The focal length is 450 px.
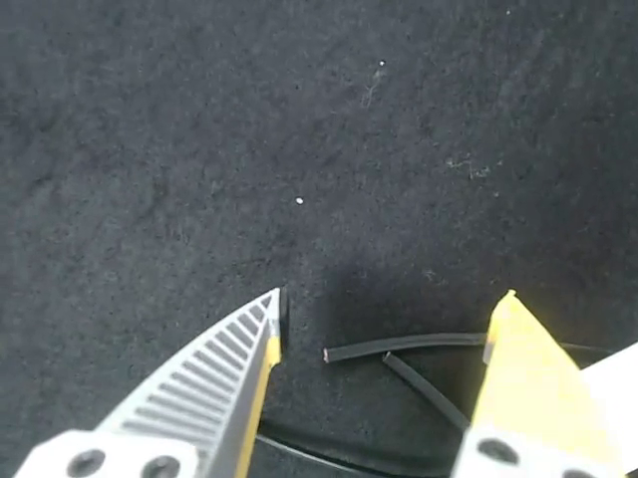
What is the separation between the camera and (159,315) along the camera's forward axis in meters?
0.15

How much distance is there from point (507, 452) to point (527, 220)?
0.09 metres

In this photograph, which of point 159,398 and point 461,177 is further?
point 461,177

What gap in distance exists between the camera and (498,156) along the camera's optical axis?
0.15m

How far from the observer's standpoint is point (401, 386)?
0.507ft

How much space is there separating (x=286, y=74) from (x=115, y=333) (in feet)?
0.34

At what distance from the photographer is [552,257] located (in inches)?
5.97

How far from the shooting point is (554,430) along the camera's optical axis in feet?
0.27

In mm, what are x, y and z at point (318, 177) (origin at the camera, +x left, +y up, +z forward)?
(-3, 18, 148)

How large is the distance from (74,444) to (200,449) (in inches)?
0.78

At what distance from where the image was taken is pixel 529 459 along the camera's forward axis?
72 mm

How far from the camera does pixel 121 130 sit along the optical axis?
146mm

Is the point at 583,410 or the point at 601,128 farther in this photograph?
the point at 601,128

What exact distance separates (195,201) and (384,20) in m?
0.08

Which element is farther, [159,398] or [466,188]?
[466,188]

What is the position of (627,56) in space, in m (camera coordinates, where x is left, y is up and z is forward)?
(-0.104, 0.058, 0.147)

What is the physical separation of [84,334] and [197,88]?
89 millimetres

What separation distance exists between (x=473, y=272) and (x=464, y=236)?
0.041 feet

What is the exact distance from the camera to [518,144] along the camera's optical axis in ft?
0.49

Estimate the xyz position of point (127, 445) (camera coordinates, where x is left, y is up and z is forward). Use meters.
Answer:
(0.029, -0.034, 0.073)

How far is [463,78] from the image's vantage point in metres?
0.15
